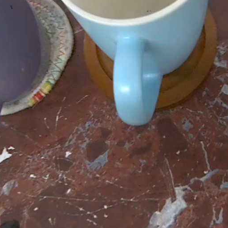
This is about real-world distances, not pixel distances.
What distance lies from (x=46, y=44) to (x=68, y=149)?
0.267 ft

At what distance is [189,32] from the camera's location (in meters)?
0.158

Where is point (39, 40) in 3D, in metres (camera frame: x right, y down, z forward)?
(-0.056, -0.055, 0.241)

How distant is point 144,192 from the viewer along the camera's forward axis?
0.226m

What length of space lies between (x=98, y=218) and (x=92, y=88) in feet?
0.298

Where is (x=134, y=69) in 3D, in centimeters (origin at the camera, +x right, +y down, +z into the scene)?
(1.0, -1.9, 13.8)

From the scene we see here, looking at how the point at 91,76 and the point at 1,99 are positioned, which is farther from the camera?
the point at 91,76

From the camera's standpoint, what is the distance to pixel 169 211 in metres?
0.219

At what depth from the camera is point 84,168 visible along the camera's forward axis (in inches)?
9.48

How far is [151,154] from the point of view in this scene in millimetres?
229

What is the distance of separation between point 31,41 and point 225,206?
173 millimetres

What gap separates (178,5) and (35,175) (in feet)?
0.563

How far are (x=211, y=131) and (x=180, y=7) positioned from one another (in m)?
0.117

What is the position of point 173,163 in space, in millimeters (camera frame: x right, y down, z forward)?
(44, 33, 224)

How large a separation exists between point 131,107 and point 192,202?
0.107 meters

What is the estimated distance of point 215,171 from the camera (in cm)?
21.5

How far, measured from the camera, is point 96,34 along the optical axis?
151 millimetres

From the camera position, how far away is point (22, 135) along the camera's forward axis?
0.853 feet

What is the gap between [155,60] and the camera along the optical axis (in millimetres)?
170
